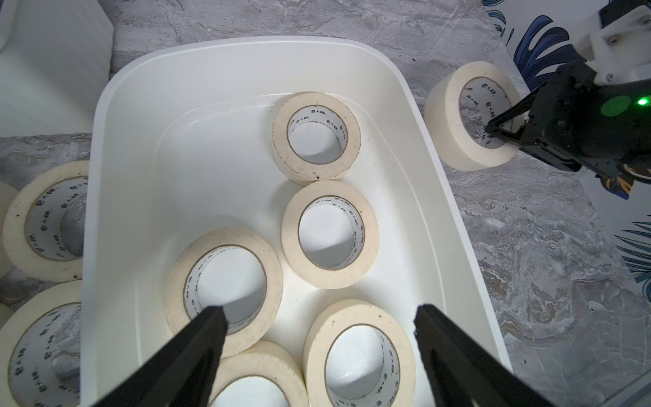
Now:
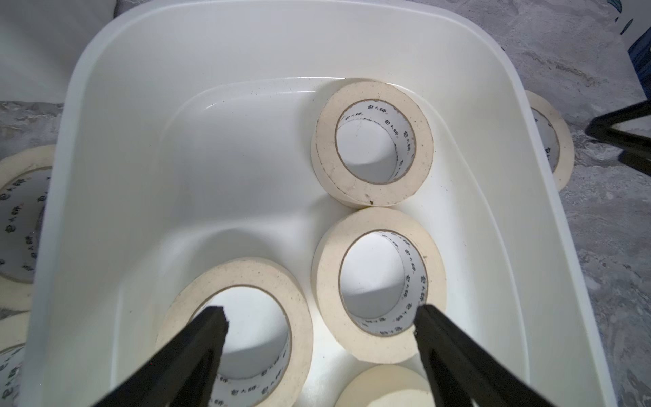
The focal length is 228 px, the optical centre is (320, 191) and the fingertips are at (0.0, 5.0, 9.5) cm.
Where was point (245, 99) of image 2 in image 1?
[218, 116]
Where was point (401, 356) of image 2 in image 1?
[348, 282]
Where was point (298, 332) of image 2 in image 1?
[271, 273]
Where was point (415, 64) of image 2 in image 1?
[340, 78]
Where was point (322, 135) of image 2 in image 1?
[277, 134]
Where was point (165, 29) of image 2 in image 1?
[156, 74]
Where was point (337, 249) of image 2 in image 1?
[295, 212]
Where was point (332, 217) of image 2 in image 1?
[293, 195]
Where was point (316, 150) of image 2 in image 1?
[274, 145]
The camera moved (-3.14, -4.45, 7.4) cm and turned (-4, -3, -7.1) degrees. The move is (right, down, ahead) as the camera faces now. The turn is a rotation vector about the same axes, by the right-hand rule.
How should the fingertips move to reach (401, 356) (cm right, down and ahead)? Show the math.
Same point in image 1: (348, 282)
Lens distortion: small
With the camera's turn undone = (348, 282) rotated by (4, 3, 7.1) degrees = (349, 268)
Parallax in y = 268 − 356 = -88 px
Pixels from centre = 268 − 191 = 77 px
Depth = (focal length × move down − pixels from centre × move ahead) / parallax = (228 × (-4.45) − 77 × 7.4) / (-88) = (-1014.6 − 569.8) / (-88) = -1584.4 / (-88) = 18.0 cm
Right of the camera ≈ 6.4 cm
Down from the camera ≈ 12.2 cm
From the fingertips = (right, down, depth) − fingertips = (6.4, 12.2, 18.0) − (0.0, 5.0, 9.5) = (6.4, 7.2, 8.5) cm
Between the fingers? no
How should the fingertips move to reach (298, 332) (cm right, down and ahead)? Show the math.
Same point in image 1: (271, 273)
Lens distortion: small
With the camera's turn undone = (271, 273) rotated by (4, 3, 7.1) degrees = (276, 249)
Parallax in y = 249 − 332 = -83 px
Pixels from centre = 249 − 191 = 58 px
Depth = (focal length × move down − pixels from centre × move ahead) / parallax = (228 × (-4.45) − 58 × 7.4) / (-83) = (-1014.6 − 429.2) / (-83) = -1443.8 / (-83) = 17.4 cm
Right of the camera ≈ -1.7 cm
Down from the camera ≈ 10.2 cm
From the fingertips = (right, down, depth) − fingertips = (-1.7, 10.2, 17.4) − (0.0, 5.0, 9.5) = (-1.7, 5.2, 7.9) cm
Between the fingers? no
